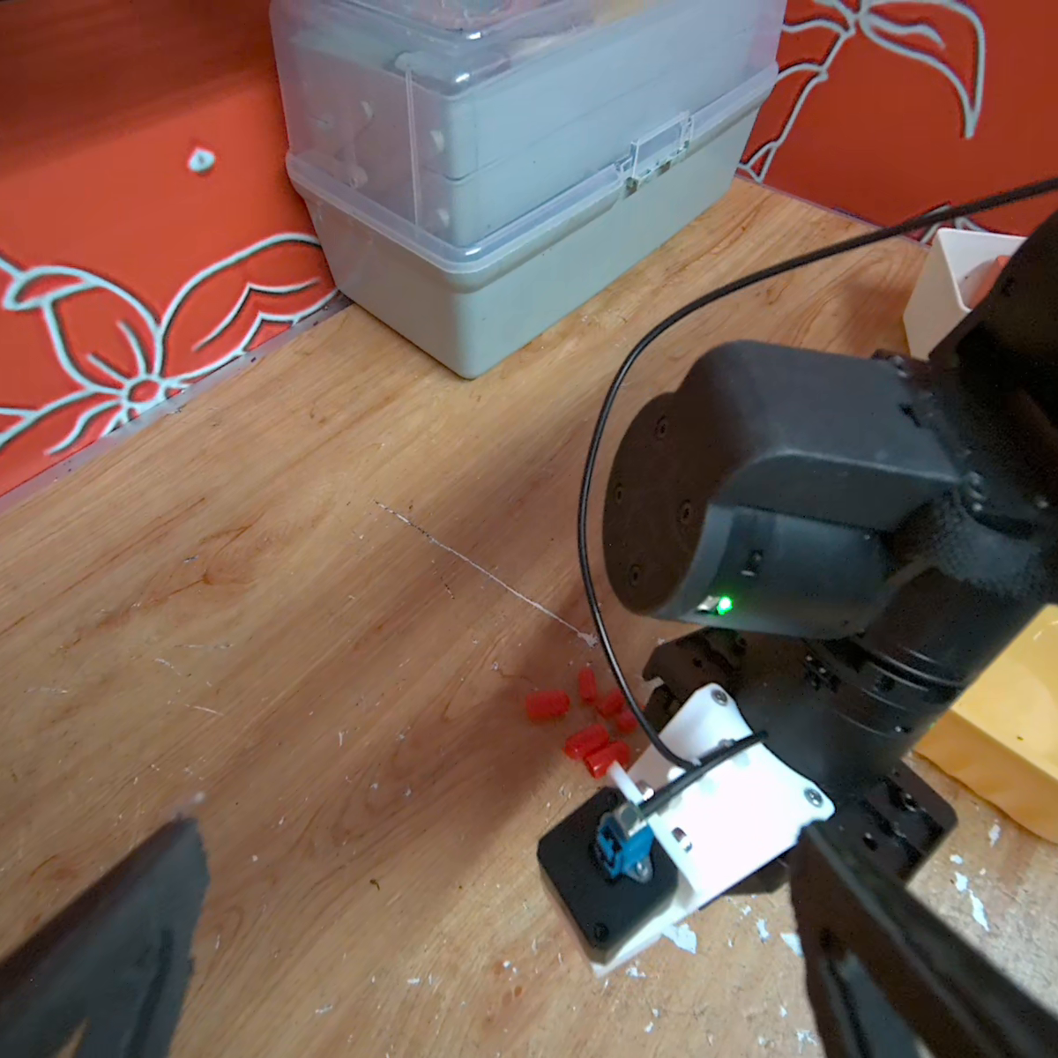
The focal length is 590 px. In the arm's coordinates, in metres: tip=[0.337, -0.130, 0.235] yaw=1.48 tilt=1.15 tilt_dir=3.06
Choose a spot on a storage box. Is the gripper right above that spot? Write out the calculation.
Storage box: pixel (517, 137)
Spot straight below the gripper: (505, 959)
Offset right in the picture: about 0.018 m
Offset up in the picture: about 0.387 m
Picture right, in the arm's axes = (cos(yaw), sin(yaw)) = (cos(1.48), sin(1.48)) = (0.091, 0.996)
Picture up, in the arm's axes = (-sin(yaw), cos(yaw)) = (-0.996, 0.091)
Move = offset right * picture right + offset up * picture up = 0.018 * (0.091, 0.996) + 0.387 * (-0.996, 0.091) = (-0.384, 0.053) m
Goal = tip + move = (0.337, -0.130) + (-0.384, 0.053) = (-0.047, -0.077) m
Length of the move = sqrt((-0.384)^2 + 0.053^2) = 0.388 m
Lined up (within 0.02 m)? 0.388 >= 0.02, so no
